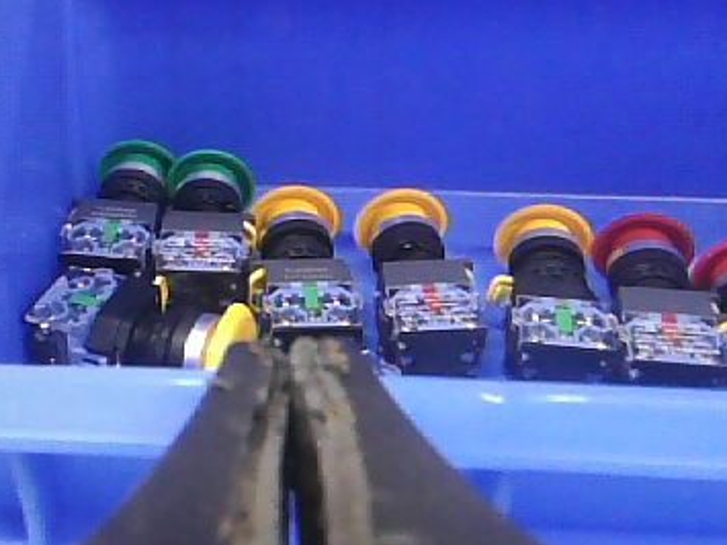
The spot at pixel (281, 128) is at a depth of 44.4 cm.
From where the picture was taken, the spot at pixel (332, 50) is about 42.3 cm away.
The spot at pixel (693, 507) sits 14.8 cm from the camera.
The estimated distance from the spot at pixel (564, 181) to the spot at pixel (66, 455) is 36.4 cm.
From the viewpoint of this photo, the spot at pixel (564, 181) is 46.6 cm away.
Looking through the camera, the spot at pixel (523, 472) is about 13.9 cm away.
